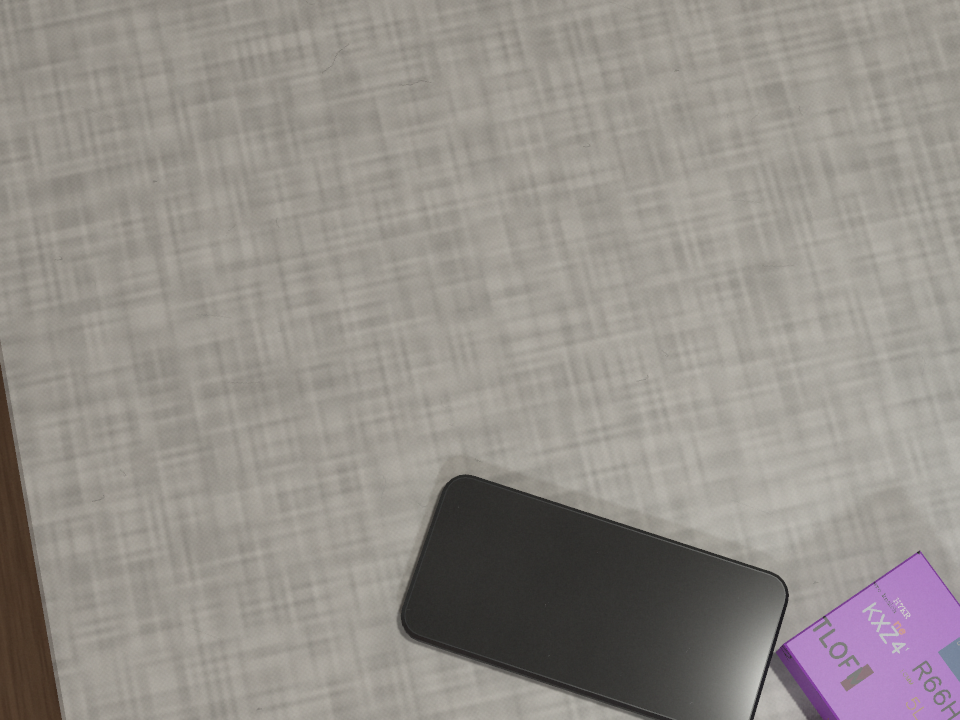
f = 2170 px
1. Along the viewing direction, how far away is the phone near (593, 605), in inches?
Approximately 35 in.
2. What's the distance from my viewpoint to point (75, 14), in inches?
Approximately 38 in.
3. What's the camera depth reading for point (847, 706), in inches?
Close to 34 in.
